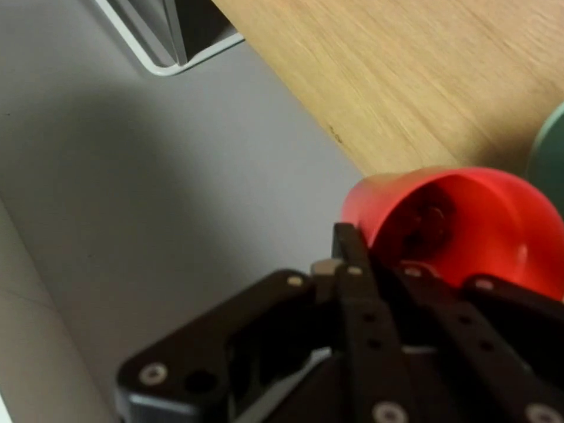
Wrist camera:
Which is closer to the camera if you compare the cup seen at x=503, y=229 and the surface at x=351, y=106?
The cup seen at x=503, y=229
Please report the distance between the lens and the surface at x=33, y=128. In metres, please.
Approximately 1.033 m
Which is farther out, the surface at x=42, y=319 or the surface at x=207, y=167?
The surface at x=207, y=167
